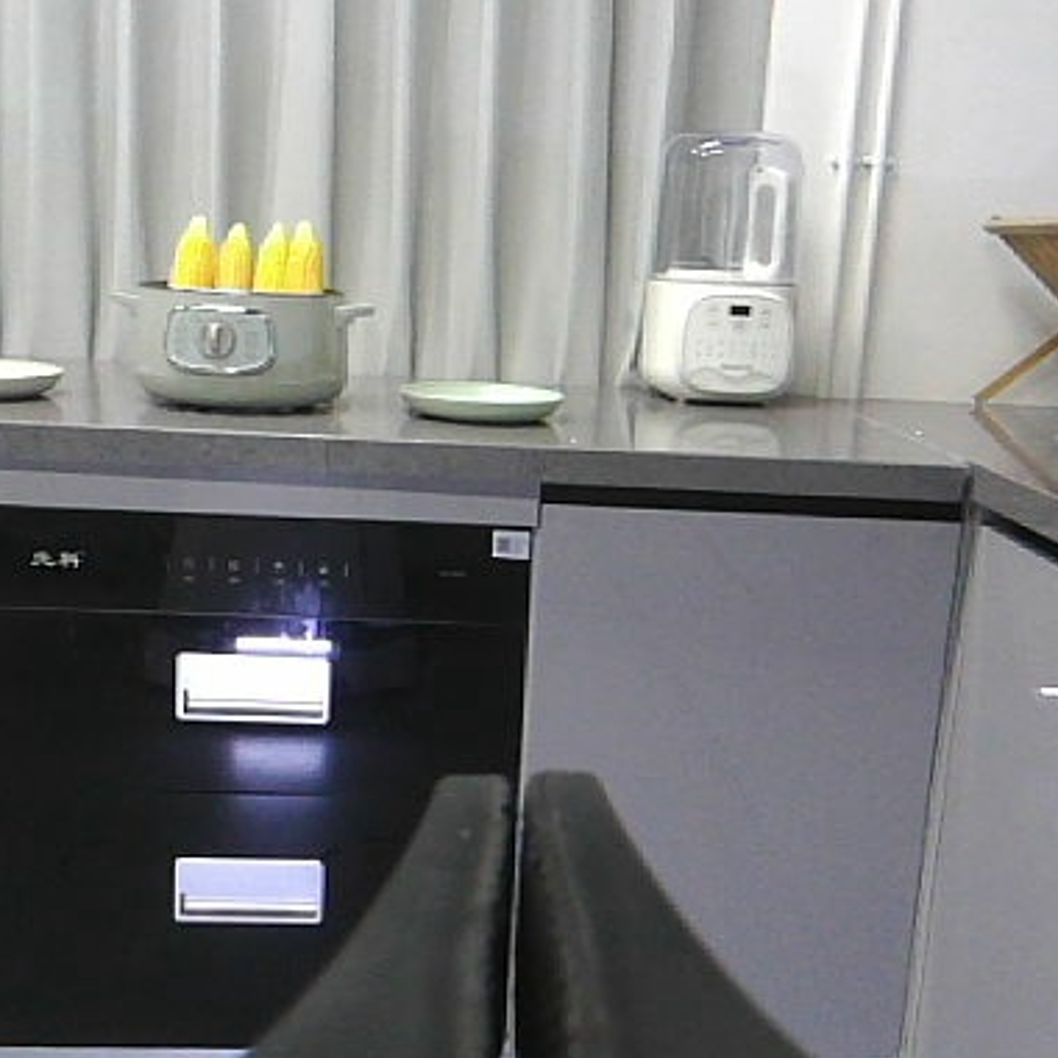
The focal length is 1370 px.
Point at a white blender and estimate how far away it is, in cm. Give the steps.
Pixel: (719, 318)
Edge pixels: (714, 398), (726, 134)
Size in pixels = √((726 - 714)² + (398 - 134)²) = 264 px
True size ≈ 35.9 cm
Distance = focal length × true size / size in pixels = 1370 × 35.9 / 264 = 186.3 cm
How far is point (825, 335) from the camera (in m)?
2.059
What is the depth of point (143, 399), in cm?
163.7
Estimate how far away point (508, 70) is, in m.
1.947
